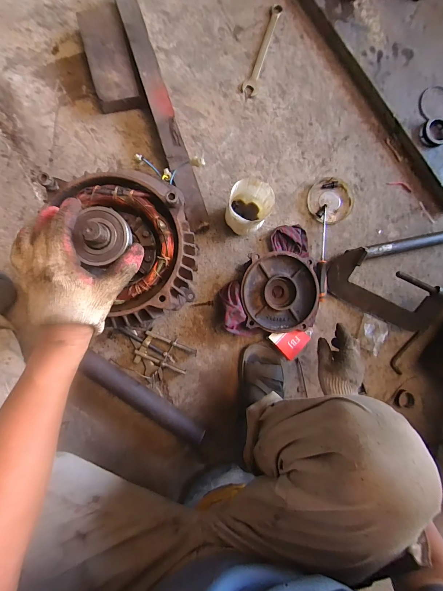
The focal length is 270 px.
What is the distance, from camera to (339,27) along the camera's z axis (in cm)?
70.6

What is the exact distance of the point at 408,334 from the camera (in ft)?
2.269

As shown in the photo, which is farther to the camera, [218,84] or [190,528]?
[218,84]

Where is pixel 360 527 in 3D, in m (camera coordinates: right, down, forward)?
(0.127, 0.212, 0.250)

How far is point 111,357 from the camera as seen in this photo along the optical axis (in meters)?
0.644

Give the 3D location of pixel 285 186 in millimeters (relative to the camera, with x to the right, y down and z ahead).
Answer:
(163, -280, 701)

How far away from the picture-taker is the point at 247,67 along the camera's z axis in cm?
70.1

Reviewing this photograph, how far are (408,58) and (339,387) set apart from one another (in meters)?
0.855

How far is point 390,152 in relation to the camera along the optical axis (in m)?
0.726

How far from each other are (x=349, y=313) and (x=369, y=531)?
51.5 centimetres

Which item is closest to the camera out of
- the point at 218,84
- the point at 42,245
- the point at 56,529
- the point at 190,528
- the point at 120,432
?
the point at 42,245

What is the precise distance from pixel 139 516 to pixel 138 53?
93.1 cm

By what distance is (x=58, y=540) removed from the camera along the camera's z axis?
1.187 ft

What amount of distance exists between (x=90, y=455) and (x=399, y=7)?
1.349 metres

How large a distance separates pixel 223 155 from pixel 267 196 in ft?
0.642

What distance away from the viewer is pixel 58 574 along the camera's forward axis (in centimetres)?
35.0

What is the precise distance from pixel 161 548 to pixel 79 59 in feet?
3.328

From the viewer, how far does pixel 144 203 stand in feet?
1.208

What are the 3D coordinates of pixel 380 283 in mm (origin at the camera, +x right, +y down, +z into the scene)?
(415, -31, 715)

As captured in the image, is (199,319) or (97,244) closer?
(97,244)

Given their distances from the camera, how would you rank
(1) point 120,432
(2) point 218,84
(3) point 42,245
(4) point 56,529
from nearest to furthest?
(3) point 42,245, (4) point 56,529, (1) point 120,432, (2) point 218,84

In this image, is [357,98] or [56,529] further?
[357,98]

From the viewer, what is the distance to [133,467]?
617 millimetres
